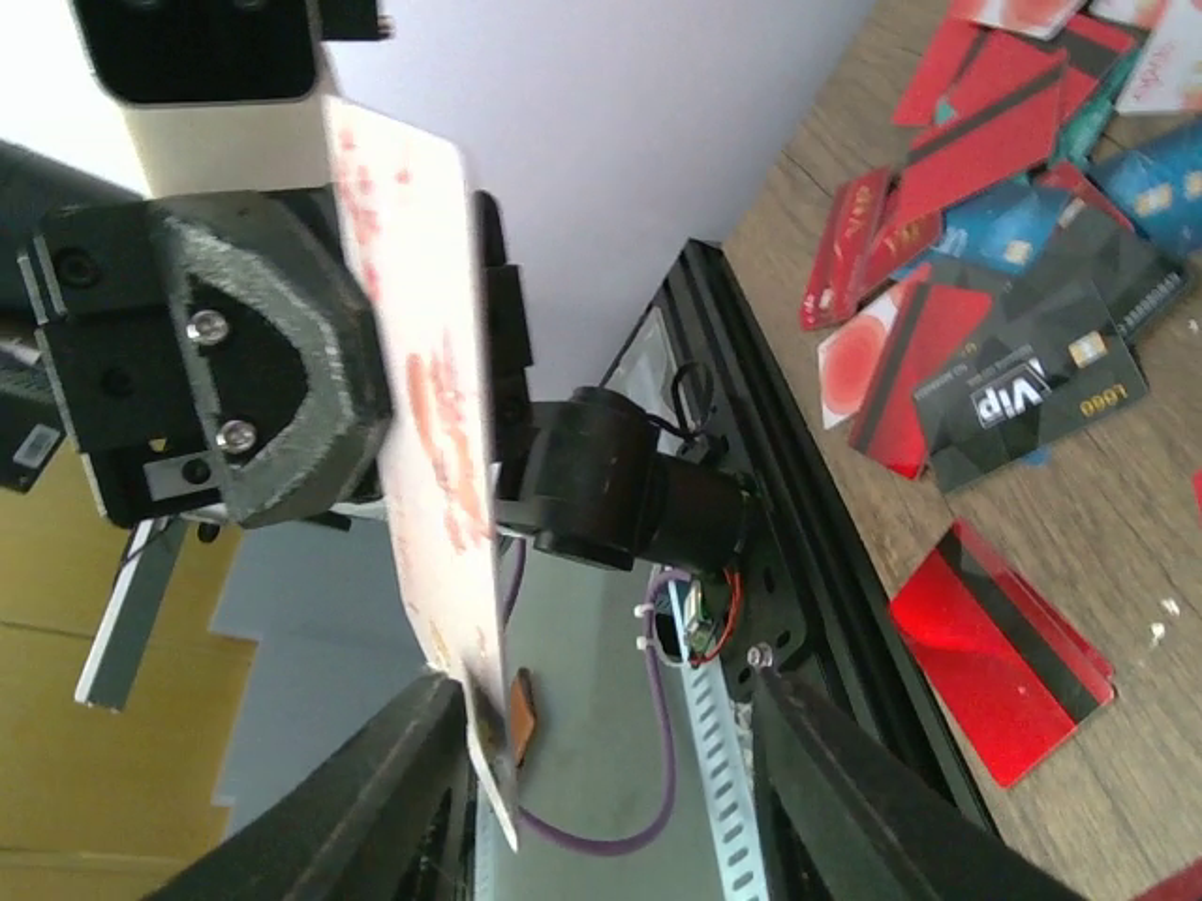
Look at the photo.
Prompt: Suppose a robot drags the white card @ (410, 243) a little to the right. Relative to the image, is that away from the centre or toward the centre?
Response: toward the centre

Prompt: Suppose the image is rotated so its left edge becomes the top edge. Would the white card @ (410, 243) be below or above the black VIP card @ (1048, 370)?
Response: above

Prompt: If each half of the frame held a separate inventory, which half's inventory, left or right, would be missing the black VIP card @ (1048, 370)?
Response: left

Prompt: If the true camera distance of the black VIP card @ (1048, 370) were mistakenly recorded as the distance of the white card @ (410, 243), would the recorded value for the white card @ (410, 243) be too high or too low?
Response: too high

